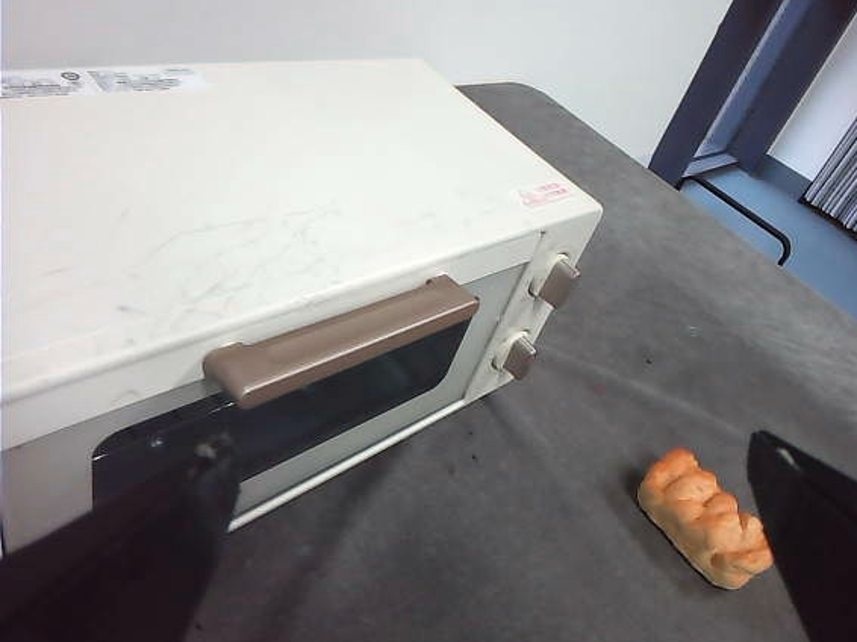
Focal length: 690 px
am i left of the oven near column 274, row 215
No
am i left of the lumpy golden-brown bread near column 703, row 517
Yes
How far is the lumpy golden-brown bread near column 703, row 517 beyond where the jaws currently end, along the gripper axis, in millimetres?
The lumpy golden-brown bread near column 703, row 517: 305 mm.
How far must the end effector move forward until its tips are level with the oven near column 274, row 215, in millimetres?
That'd be 220 mm.
